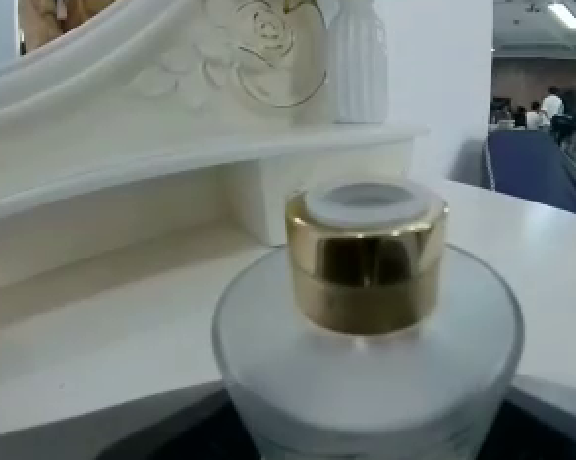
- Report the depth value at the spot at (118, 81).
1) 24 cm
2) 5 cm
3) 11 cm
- 1)
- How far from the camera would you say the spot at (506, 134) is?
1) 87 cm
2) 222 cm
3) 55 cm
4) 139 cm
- 3)
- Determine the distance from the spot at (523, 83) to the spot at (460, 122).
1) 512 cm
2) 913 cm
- 1)
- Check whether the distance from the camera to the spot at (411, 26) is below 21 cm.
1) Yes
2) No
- 2)
